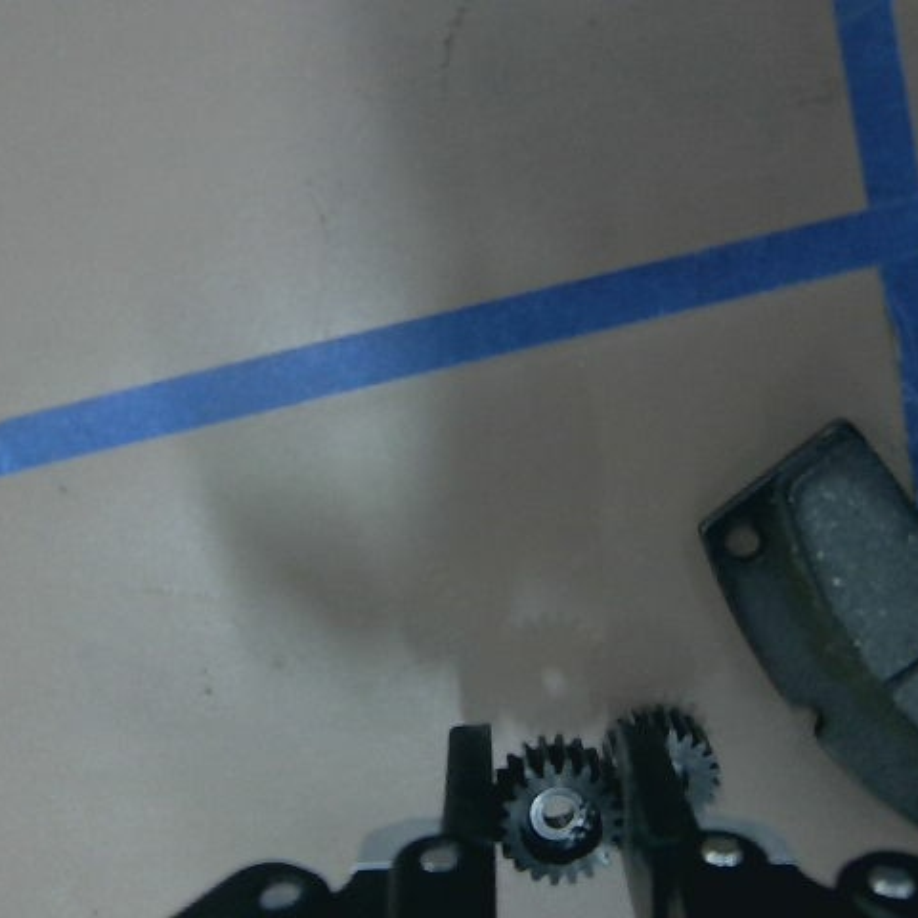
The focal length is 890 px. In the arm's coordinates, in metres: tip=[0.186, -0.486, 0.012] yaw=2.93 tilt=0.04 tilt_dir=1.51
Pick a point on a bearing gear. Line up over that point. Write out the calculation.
Bearing gear: pixel (559, 794)
Spot straight below the gripper: (554, 780)
Offset right in the image ≈ 0.000 m
Offset up in the image ≈ 0.002 m
Image right, in the arm's axes = (cos(yaw), sin(yaw)) = (cos(2.93), sin(2.93)) = (-0.978, 0.210)
Image up, in the arm's axes = (-sin(yaw), cos(yaw)) = (-0.210, -0.978)
Move = offset right × image right + offset up × image up = 0.000 × (-0.978, 0.210) + 0.002 × (-0.210, -0.978) = (0.000, -0.002) m
Goal = tip + move = (0.186, -0.486) + (0.000, -0.002) = (0.186, -0.488) m
Length of the move = √(0.000² + (-0.002)²) = 0.002 m
Already lined up (within 0.02 m)? 0.002 < 0.02, so yes
